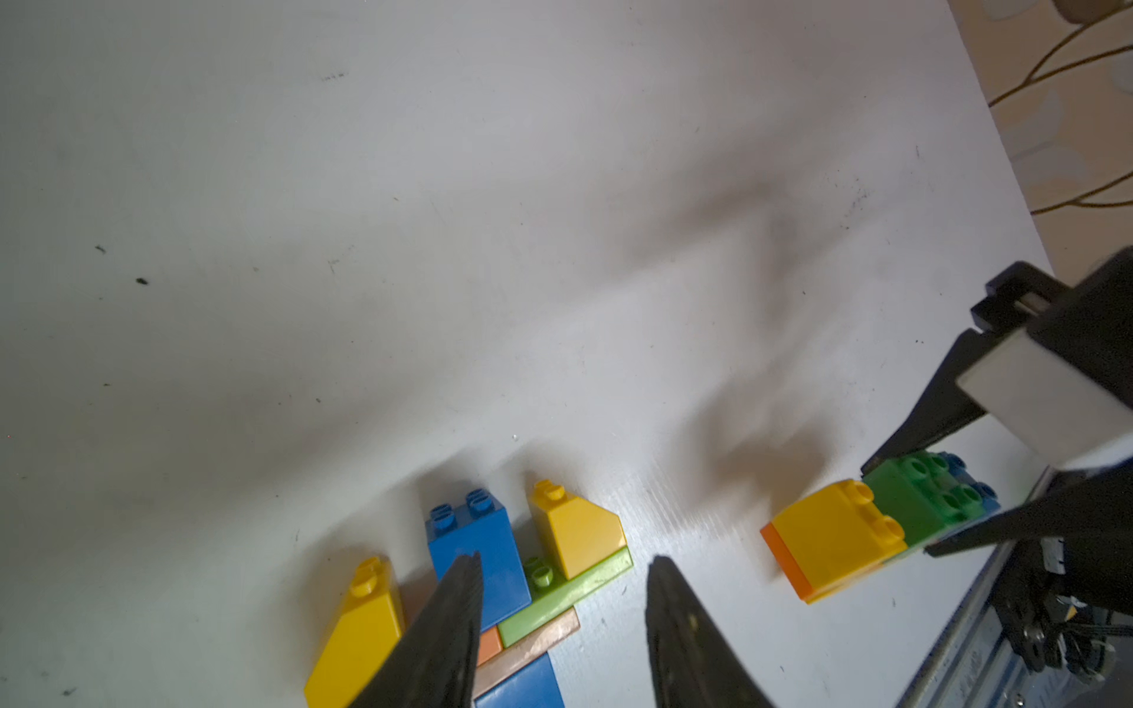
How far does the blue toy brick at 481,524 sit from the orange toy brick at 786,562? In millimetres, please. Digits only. 153
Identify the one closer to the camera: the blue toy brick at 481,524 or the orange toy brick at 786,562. blue toy brick
